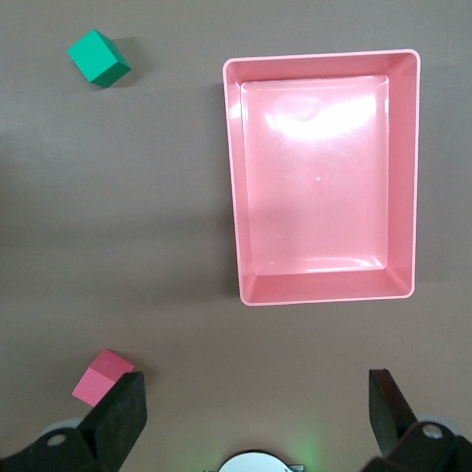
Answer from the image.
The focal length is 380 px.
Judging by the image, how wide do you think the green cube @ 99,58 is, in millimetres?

60 millimetres.

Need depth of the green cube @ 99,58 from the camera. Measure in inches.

19.7 inches.

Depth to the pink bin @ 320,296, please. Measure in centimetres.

53.5 centimetres.

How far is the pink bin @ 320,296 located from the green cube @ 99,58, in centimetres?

43.6 centimetres.

